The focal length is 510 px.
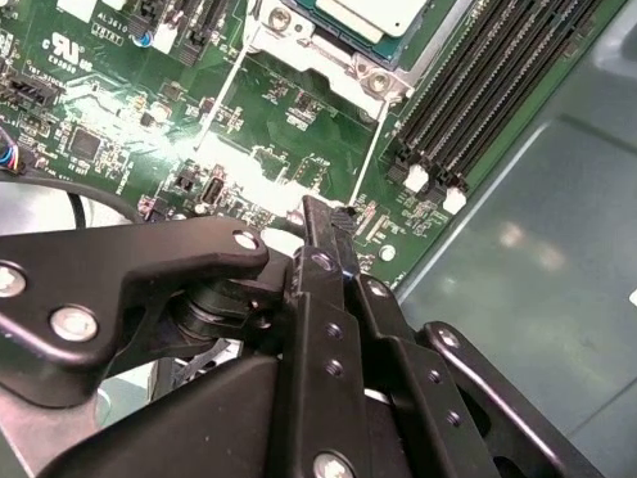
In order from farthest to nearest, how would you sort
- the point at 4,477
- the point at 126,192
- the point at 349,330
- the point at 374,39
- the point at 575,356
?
the point at 126,192, the point at 374,39, the point at 575,356, the point at 349,330, the point at 4,477

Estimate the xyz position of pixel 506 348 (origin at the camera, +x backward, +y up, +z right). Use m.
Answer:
(-0.179, -0.038, 0.065)

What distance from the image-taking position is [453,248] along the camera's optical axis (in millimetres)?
240

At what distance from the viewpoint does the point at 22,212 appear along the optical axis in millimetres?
242

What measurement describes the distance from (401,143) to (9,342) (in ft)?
0.616

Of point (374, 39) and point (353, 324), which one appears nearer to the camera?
point (353, 324)

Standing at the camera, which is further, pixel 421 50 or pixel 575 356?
pixel 421 50

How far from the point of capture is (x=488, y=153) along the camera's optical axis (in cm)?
23.2

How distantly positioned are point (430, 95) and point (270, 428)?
0.177m

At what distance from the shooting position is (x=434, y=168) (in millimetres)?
224

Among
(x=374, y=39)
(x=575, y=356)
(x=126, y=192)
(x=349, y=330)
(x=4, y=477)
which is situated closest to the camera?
(x=4, y=477)

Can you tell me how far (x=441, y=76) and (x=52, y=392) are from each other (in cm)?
19.4

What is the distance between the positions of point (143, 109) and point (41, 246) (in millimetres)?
151

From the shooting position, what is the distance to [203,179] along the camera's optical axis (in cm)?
22.7

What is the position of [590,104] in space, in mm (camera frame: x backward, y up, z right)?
(-202, 51, 103)

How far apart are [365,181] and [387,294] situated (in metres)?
0.109

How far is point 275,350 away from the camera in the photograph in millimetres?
101

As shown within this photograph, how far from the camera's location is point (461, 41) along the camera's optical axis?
21.0 cm

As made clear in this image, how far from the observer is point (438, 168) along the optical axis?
222mm

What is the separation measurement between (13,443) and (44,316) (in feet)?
0.053

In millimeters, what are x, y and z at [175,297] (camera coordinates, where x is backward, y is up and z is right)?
(-106, -12, -30)

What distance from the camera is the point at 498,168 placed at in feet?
0.766
